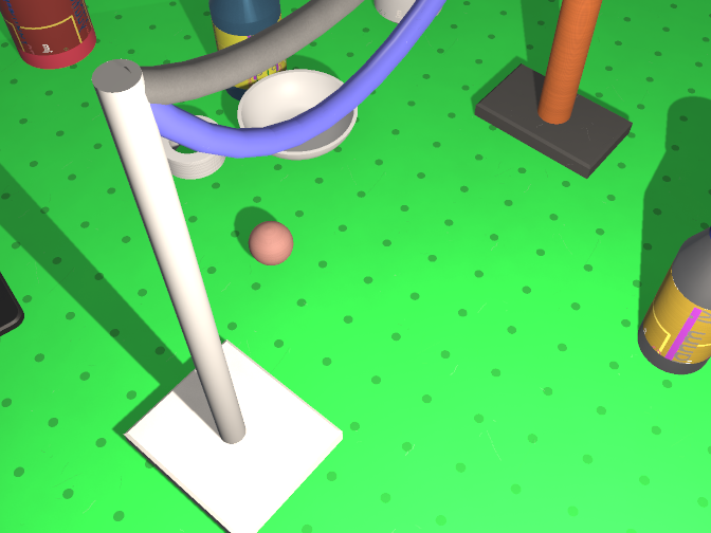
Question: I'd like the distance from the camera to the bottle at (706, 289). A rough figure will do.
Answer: around 47 centimetres

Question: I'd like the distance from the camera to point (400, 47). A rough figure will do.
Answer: around 40 centimetres

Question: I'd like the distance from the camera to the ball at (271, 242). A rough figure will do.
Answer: around 57 centimetres

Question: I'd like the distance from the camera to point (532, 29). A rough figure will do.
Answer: around 74 centimetres

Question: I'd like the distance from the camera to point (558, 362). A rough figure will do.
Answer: around 55 centimetres

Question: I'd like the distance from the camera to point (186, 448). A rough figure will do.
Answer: around 50 centimetres

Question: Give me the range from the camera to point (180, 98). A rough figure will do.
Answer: around 29 centimetres

